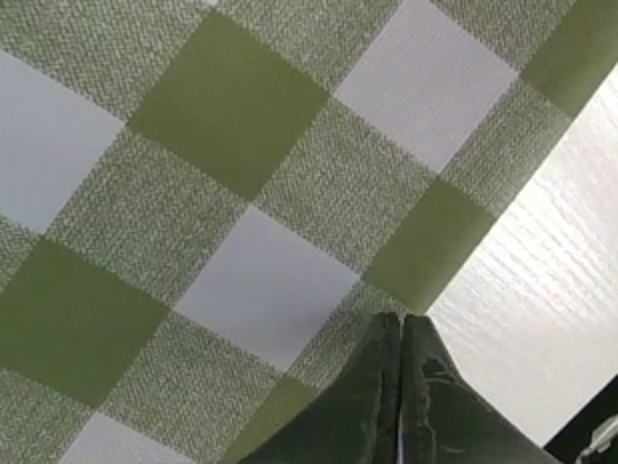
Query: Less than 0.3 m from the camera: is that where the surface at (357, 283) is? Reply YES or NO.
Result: YES.
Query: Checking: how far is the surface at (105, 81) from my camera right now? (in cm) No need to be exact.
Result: 13 cm.
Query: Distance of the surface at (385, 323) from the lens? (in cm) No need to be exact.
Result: 14 cm.
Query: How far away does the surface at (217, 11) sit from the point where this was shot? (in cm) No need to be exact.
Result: 14 cm.
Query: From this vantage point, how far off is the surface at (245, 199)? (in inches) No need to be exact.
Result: 6 in.
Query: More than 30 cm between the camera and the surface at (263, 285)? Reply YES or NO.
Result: NO.
